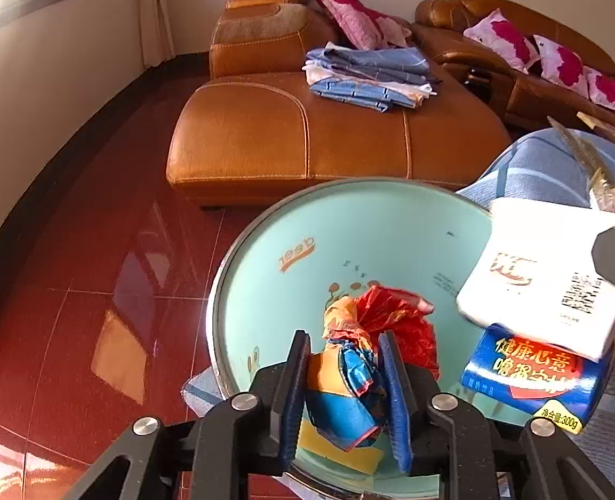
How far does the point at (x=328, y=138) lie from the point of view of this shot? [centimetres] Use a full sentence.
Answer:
The point at (x=328, y=138) sits 77.3 centimetres from the camera.
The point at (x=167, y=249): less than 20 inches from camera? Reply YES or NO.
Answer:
NO
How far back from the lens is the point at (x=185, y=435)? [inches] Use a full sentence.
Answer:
The camera sees the point at (x=185, y=435) at a depth of 2.8 inches.
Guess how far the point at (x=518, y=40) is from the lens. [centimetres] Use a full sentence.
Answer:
The point at (x=518, y=40) is at a depth of 151.3 centimetres.
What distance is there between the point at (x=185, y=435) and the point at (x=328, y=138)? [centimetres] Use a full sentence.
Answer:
The real-world distance between the point at (x=185, y=435) and the point at (x=328, y=138) is approximately 77.5 centimetres.
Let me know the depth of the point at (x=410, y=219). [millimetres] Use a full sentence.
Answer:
The range from the camera to the point at (x=410, y=219) is 255 millimetres.
